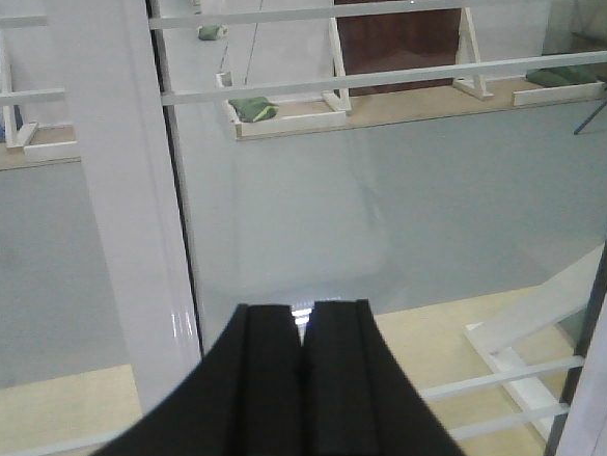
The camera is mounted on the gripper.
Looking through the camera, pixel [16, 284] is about 0.533 m away.
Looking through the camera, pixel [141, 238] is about 0.511 m away.
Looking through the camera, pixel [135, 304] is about 0.550 m away.
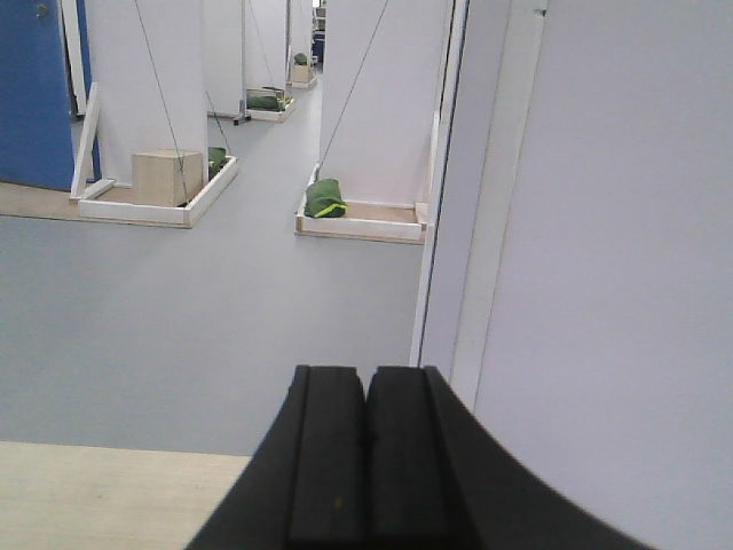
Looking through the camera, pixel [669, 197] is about 0.490 m away.
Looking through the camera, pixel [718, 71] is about 0.449 m away.
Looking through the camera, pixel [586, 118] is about 0.463 m away.
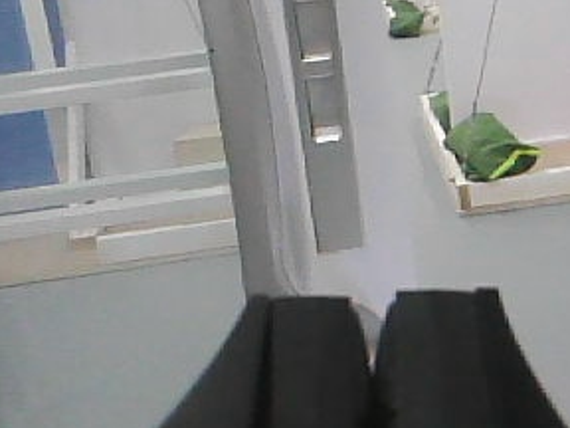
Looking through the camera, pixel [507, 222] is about 2.740 m away.
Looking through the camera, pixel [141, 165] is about 0.513 m away.
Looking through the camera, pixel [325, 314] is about 0.111 m away.
